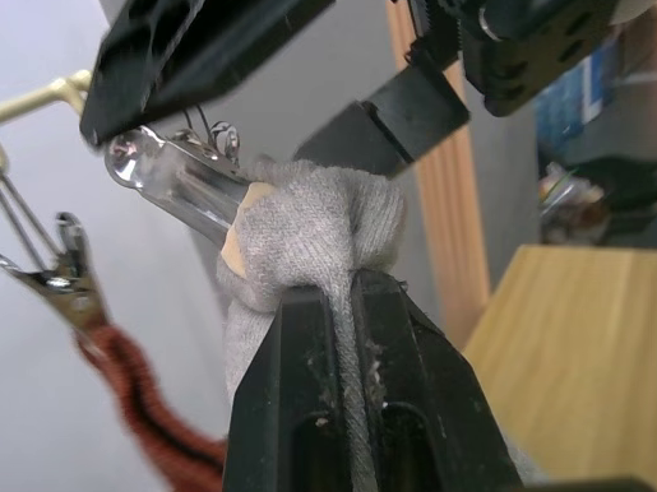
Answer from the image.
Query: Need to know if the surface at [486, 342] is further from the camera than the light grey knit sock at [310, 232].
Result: yes
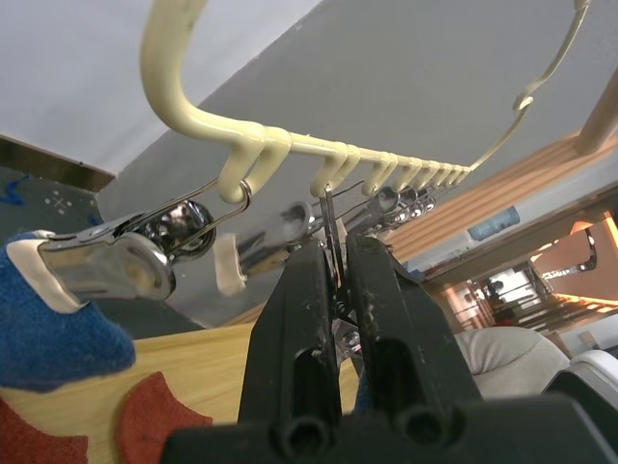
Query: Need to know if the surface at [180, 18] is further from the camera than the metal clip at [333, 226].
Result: no
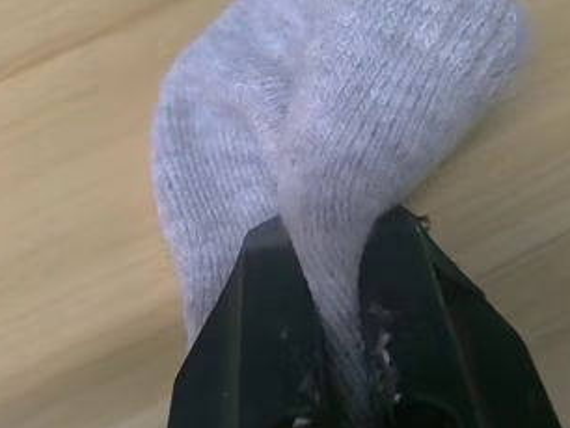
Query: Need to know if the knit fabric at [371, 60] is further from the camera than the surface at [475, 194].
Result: no
